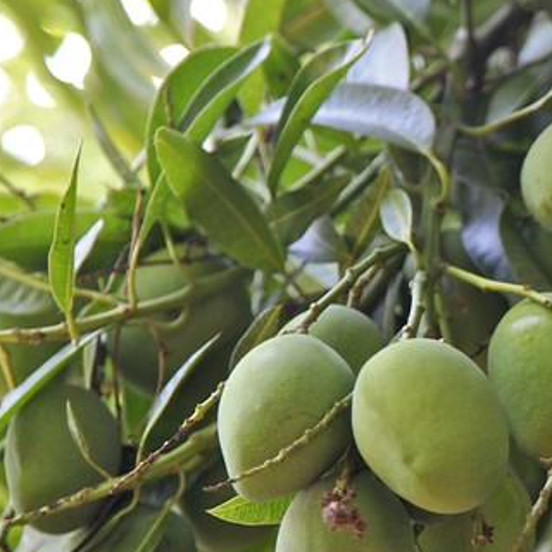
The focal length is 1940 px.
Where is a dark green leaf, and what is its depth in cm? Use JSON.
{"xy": [218, 202], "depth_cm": 94.5}
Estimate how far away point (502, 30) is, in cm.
114.7
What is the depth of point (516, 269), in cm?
93.7
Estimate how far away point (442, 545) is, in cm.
86.5
